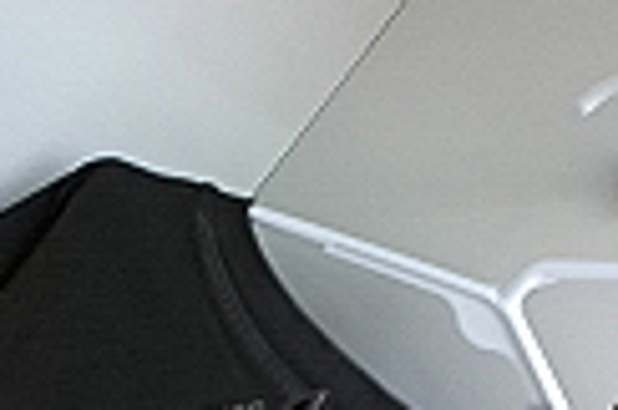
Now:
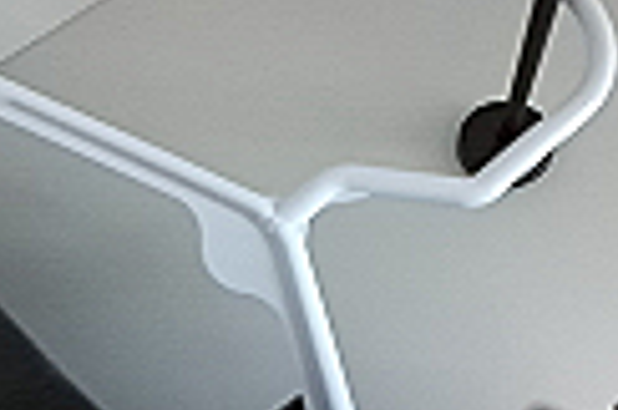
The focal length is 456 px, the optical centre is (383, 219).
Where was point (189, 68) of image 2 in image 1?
[391, 156]
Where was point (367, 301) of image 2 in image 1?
[566, 327]
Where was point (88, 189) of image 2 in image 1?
[347, 262]
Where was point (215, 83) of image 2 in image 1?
[412, 165]
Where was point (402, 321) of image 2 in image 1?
[598, 341]
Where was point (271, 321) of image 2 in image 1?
[494, 346]
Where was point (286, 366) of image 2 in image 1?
[512, 379]
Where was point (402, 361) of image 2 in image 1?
[603, 372]
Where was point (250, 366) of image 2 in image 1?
[486, 380]
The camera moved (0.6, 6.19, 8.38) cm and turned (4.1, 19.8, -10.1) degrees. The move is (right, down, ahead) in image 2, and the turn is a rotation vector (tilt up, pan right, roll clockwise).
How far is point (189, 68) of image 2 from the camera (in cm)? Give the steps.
Same point in image 1: (391, 156)
Lens distortion: small
Without the rotation = (391, 156) rotated by (-4.1, -19.8, 10.1) degrees = (238, 175)
Parallax in y = 175 - 68 = 107 px
Pixels from centre = 175 - 219 = -44 px
Depth = (focal length * move down - pixels from centre * move ahead) / parallax = (456 * 6.19 - (-44) * 8.38) / 107 = (2822.64 - (-368.72)) / 107 = 3191.36 / 107 = 29.8 cm
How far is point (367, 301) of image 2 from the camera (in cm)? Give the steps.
Same point in image 1: (566, 327)
Lens distortion: small
Without the rotation = (566, 327) rotated by (-4.1, -19.8, 10.1) degrees = (379, 370)
Parallax in y = 370 - 301 = 69 px
Pixels from centre = 370 - 219 = 151 px
Depth = (focal length * move down - pixels from centre * move ahead) / parallax = (456 * 6.19 - 151 * 8.38) / 69 = (2822.64 - 1265.38) / 69 = 1557.26 / 69 = 22.6 cm
